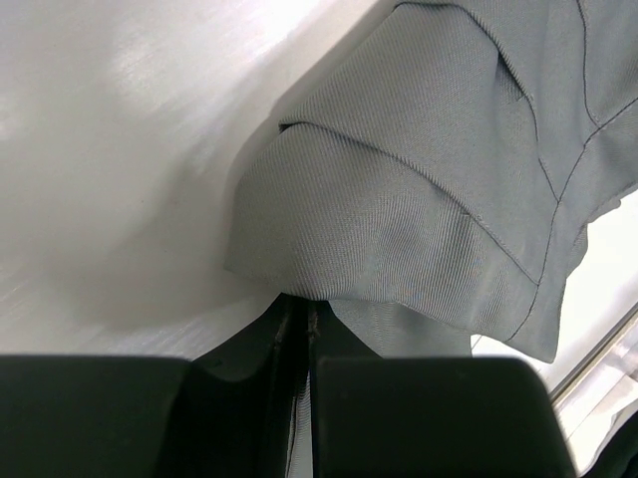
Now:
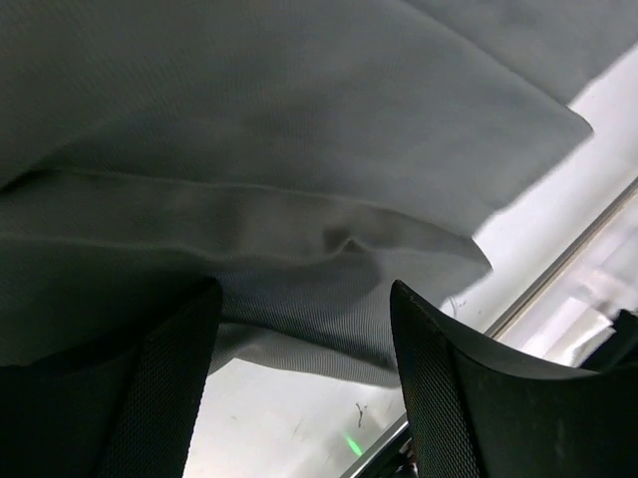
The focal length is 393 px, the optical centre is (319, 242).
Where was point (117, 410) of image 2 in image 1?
on the gripper
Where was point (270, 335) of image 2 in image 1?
hidden
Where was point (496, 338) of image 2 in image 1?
[556, 401]
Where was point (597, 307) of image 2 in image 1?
[631, 374]
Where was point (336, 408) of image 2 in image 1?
hidden
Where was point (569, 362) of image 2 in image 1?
[607, 427]
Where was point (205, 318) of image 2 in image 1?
on the gripper
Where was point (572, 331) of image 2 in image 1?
[609, 396]
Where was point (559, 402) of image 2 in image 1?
on the gripper
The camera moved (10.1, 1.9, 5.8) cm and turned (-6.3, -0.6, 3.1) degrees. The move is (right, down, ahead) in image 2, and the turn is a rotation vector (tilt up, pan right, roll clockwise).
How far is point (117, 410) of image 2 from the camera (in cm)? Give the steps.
In image 1: it moves with the camera, so can't triangulate
Depth by eye ≈ 7.3 cm
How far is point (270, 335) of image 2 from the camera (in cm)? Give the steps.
In image 1: hidden, so can't triangulate
Depth by eye ≈ 16.6 cm
